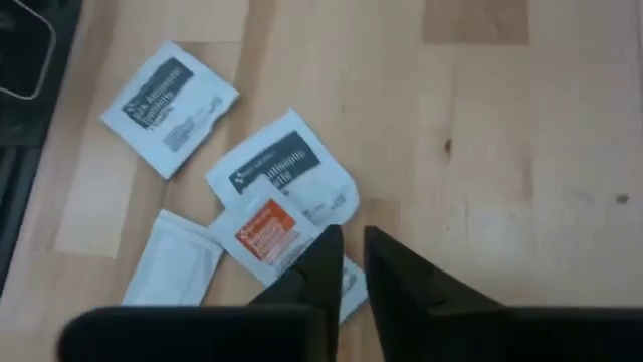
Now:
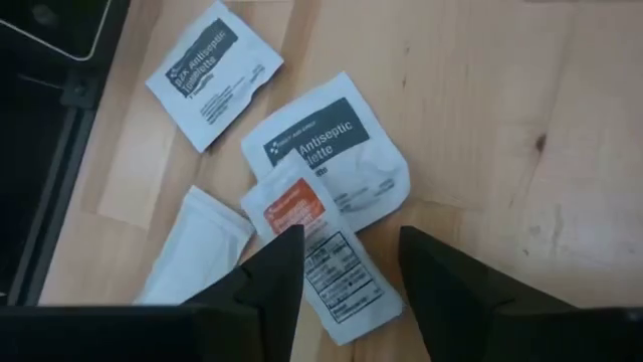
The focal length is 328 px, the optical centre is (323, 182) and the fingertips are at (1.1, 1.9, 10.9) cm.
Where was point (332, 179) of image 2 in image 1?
[295, 199]
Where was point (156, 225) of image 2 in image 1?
[124, 253]
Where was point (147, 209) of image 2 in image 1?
[113, 238]
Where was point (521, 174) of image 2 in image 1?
[438, 172]
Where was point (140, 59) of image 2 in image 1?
[91, 94]
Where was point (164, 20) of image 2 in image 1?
[114, 60]
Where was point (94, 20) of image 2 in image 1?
[39, 60]
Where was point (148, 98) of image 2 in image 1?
[104, 131]
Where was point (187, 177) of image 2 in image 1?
[154, 203]
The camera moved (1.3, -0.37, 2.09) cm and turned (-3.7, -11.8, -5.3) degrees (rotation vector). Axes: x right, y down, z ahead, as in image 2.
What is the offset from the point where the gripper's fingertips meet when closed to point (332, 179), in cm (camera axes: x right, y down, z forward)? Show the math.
In image 1: (295, 199)
Lens distortion: small
With the camera's turn undone = (295, 199) rotated by (3.7, 11.8, 5.3) degrees = (362, 178)
Shift in x = 362 − 332 = 30 px
Pixels from centre = 362 − 323 = 39 px
Depth = (focal length × move right − pixels from centre × move ahead) / shift = (328 × 1.3 − 39 × 2.09) / 30 = (426.4 − 81.51) / 30 = 344.89 / 30 = 11.5 cm
Right of the camera = (x − centre x) × depth / focal length = (332 − 323) × 11.5 / 328 = 0.3 cm
Down from the camera = (y − centre y) × depth / focal length = (179 − 182) × 11.5 / 328 = -0.1 cm
Offset = (right, down, depth) − fingertips = (0.3, -0.1, 11.5) − (1.1, 1.9, 10.9) = (-0.8, -2.0, 0.6) cm
Is that point where the fingertips would close? maybe
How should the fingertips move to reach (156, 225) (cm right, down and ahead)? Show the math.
In image 1: (124, 253)
Lens distortion: small
With the camera's turn undone = (124, 253) rotated by (3.7, 11.8, 5.3) degrees = (205, 212)
Shift in x = 205 − 156 = 49 px
Pixels from centre = 205 − 323 = -118 px
Depth = (focal length × move right − pixels from centre × move ahead) / shift = (328 × 1.3 − (-118) × 2.09) / 49 = (426.4 − (-246.62)) / 49 = 673.02 / 49 = 13.7 cm
Right of the camera = (x − centre x) × depth / focal length = (156 − 323) × 13.7 / 328 = -7.0 cm
Down from the camera = (y − centre y) × depth / focal length = (225 − 182) × 13.7 / 328 = 1.8 cm
Offset = (right, down, depth) − fingertips = (-7.0, 1.8, 13.7) − (1.1, 1.9, 10.9) = (-8.1, -0.1, 2.8) cm
Is that point where the fingertips would close? no
